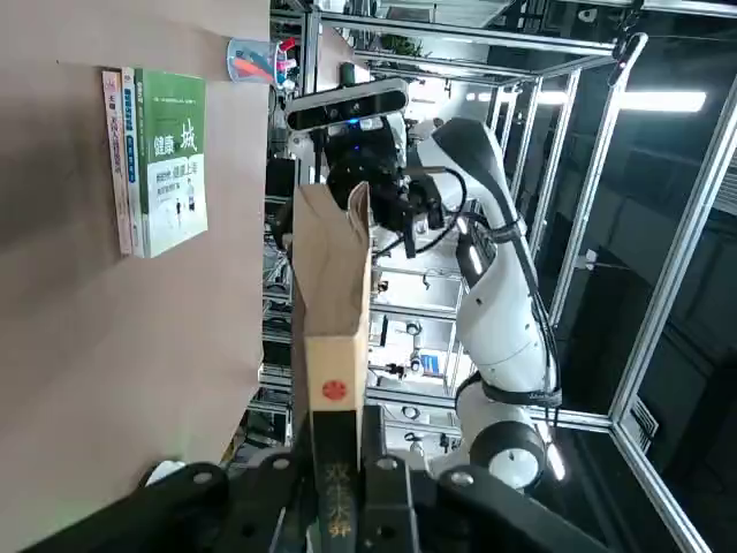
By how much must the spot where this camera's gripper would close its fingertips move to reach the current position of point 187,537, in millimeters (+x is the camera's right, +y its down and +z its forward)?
(-33, 7, -56)

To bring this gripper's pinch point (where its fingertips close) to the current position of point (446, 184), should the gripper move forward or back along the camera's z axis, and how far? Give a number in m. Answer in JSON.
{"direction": "forward", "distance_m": 0.353}

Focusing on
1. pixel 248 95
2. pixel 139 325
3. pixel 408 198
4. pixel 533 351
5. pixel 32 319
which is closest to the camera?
pixel 408 198

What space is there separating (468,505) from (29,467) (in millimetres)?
578

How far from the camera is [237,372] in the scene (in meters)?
1.204

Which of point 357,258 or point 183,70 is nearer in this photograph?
point 357,258

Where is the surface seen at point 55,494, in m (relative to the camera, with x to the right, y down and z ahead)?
(-0.379, 0.255, 0.533)

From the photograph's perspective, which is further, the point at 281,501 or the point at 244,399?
the point at 244,399

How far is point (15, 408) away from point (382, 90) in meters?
0.482

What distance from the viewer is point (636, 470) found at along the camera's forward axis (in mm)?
1232

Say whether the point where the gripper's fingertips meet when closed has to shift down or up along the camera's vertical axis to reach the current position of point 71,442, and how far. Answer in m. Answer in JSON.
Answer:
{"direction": "down", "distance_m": 0.148}

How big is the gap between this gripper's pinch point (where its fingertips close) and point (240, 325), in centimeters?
107.3

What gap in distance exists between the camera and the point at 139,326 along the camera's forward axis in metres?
0.678

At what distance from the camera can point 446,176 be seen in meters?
0.513

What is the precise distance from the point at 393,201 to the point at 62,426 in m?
0.476

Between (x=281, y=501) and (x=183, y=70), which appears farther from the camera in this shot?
(x=183, y=70)

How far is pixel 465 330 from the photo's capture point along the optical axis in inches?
23.32

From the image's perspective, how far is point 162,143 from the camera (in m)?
0.593

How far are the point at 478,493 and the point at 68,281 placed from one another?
1.829 ft

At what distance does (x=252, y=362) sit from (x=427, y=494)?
1.299 meters

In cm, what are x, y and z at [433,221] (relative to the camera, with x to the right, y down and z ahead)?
(6.5, -6.3, 46.1)

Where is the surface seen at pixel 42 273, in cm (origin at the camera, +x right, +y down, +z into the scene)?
(-34.8, -1.0, 46.9)

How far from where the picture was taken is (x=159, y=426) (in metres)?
0.781

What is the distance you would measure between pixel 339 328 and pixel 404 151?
1.102 feet

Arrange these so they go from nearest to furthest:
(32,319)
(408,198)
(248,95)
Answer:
(408,198), (32,319), (248,95)

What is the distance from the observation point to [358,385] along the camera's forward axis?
10.6 centimetres

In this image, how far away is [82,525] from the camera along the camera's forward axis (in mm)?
87
